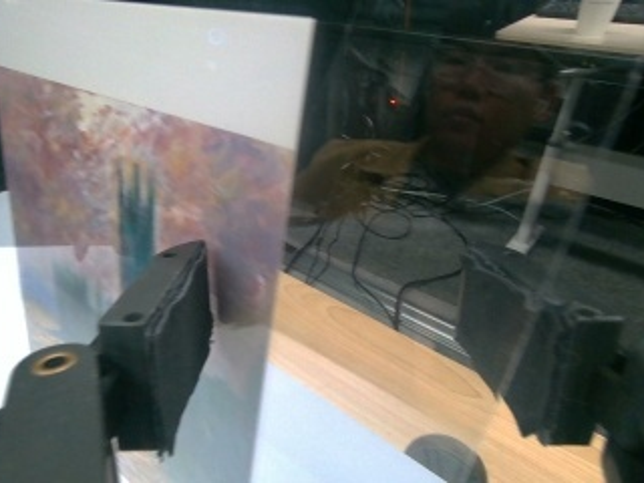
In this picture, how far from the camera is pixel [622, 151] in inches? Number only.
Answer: 51.4
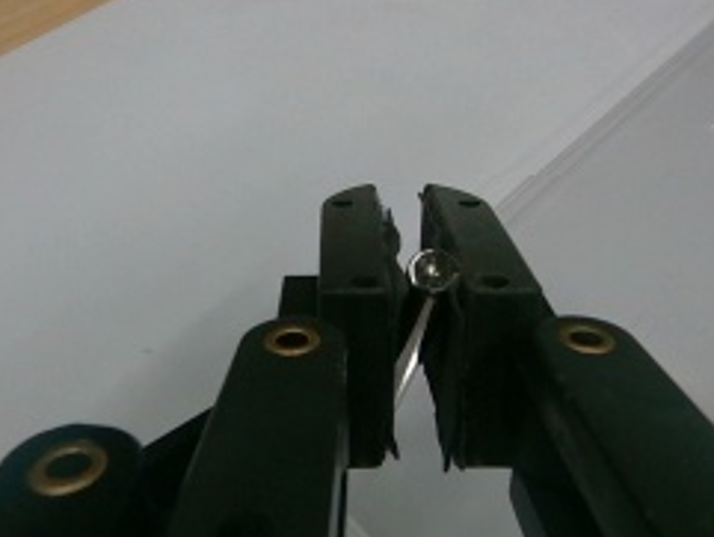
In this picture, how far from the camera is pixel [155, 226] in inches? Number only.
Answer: 6.3
